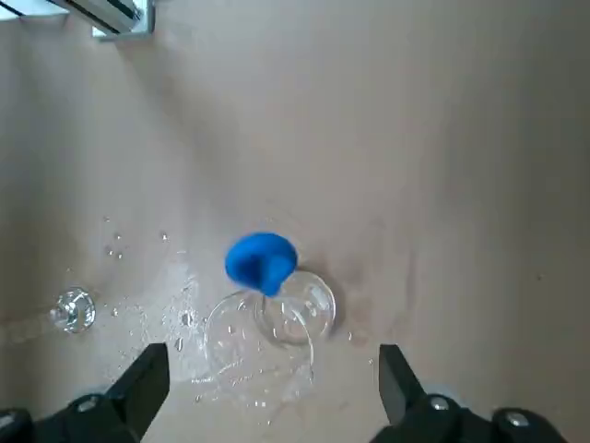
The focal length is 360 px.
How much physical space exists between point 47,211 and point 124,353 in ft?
0.707

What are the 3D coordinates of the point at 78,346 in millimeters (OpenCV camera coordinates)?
(-288, 163, 468)

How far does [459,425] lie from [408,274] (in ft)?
0.910

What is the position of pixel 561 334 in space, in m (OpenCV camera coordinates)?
(0.243, 0.102, 0.324)

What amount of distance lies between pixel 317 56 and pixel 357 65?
0.043 m

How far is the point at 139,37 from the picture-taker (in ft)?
1.409

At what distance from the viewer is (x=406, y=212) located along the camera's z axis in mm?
356

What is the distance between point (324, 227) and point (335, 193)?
0.037m

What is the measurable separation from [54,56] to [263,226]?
1.190ft

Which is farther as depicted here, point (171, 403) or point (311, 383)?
point (171, 403)

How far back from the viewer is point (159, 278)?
43.3cm

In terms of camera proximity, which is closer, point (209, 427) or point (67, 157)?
point (209, 427)

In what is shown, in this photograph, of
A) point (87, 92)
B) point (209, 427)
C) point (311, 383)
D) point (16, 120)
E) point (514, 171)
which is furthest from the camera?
point (16, 120)

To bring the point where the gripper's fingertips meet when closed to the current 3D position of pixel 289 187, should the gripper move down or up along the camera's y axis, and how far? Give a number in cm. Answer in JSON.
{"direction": "up", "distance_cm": 9.3}

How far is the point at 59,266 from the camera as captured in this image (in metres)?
0.472

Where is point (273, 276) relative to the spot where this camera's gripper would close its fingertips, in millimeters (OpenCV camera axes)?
(-4, -25, 43)

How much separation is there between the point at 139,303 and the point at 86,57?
0.319 metres

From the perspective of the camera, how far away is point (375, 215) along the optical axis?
0.364 m

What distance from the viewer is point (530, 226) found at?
0.328 metres

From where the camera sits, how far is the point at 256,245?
7.76 inches

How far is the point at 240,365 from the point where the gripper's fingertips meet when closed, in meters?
0.281

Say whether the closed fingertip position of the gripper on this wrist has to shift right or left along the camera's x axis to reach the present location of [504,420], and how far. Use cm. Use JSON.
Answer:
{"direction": "right", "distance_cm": 6.1}

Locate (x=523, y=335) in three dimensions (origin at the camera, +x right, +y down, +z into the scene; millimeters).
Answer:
(213, 105, 332)

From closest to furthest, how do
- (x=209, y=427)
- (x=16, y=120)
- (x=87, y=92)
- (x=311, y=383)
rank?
(x=311, y=383)
(x=209, y=427)
(x=87, y=92)
(x=16, y=120)

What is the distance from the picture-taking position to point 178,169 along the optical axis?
421 mm

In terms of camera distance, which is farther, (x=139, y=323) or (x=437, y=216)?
(x=139, y=323)

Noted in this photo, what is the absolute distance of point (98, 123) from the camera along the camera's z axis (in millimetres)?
449
